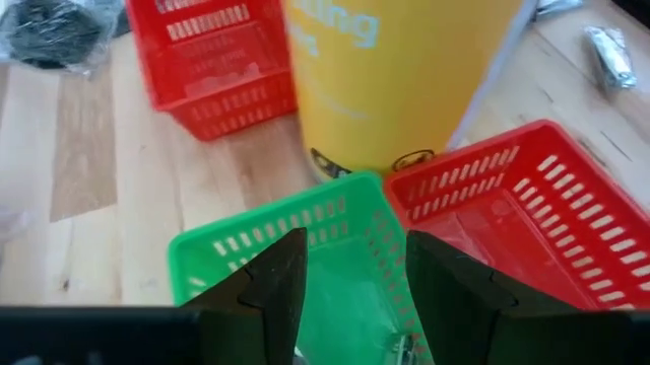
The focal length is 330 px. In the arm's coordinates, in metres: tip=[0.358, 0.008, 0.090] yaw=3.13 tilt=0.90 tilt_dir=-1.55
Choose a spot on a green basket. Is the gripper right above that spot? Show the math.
Green basket: at (358, 308)
Where the gripper would land: (349, 301)
Error right in the picture ≈ 0.005 m
Error up in the picture ≈ -0.004 m
Picture right, in the arm's axes = (cos(yaw), sin(yaw)) = (cos(3.13), sin(3.13)) = (-1.000, 0.012)
Picture up, in the arm's axes = (-sin(yaw), cos(yaw)) = (-0.012, -1.000)
Move = error right · picture right + error up · picture up = 0.005 · (-1.000, 0.012) + (-0.004) · (-0.012, -1.000) = (-0.005, 0.004) m
New position = tip + move = (0.358, 0.008) + (-0.005, 0.004) = (0.353, 0.012) m
Distance to move = √((-0.005)² + 0.004²) = 0.006 m
Lined up (within 0.02 m)? 0.006 < 0.02, so yes
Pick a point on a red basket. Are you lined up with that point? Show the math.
Red basket: at (515, 198)
Where the gripper would land: (349, 301)
Error right in the picture ≈ 0.116 m
Error up in the picture ≈ 0.067 m
Picture right, in the arm's axes = (cos(yaw), sin(yaw)) = (cos(3.13), sin(3.13)) = (-1.000, 0.012)
Picture up, in the arm's axes = (-sin(yaw), cos(yaw)) = (-0.012, -1.000)
Move = error right · picture right + error up · picture up = 0.116 · (-1.000, 0.012) + 0.067 · (-0.012, -1.000) = (-0.117, -0.066) m
New position = tip + move = (0.358, 0.008) + (-0.117, -0.066) = (0.241, -0.058) m
Distance to move = √((-0.117)² + (-0.066)²) = 0.134 m
Lined up (within 0.02 m)? 0.134 ≥ 0.02, so no
